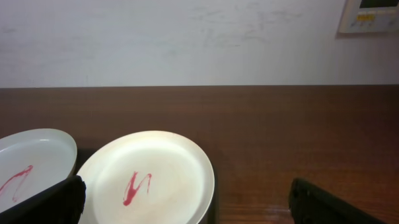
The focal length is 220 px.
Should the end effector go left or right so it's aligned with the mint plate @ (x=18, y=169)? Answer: I'm going with left.
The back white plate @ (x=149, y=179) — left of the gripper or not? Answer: Yes
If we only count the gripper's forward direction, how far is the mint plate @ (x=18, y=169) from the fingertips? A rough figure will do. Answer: It's 8 inches.
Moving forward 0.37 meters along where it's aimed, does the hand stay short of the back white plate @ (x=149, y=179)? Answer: No
